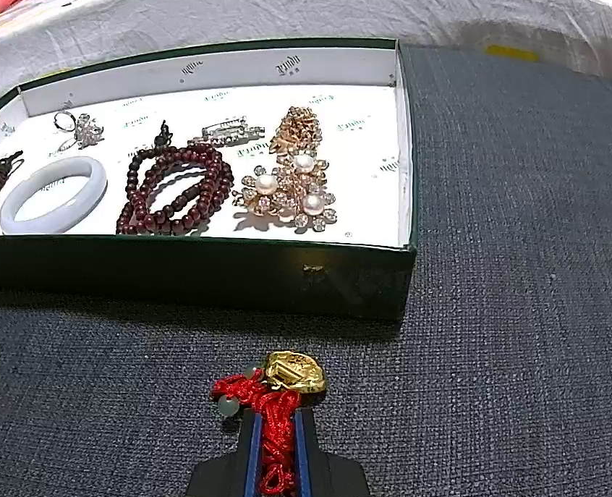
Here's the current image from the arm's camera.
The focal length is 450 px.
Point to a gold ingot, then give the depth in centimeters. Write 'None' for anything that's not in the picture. (294, 372), 13.1 cm
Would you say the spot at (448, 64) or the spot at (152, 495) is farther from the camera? spot at (448, 64)
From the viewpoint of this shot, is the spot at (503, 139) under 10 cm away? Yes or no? No
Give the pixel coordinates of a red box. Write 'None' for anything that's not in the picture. None
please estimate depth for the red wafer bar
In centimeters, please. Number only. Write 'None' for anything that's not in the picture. None
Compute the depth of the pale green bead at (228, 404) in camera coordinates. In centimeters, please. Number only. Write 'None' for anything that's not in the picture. 12.7
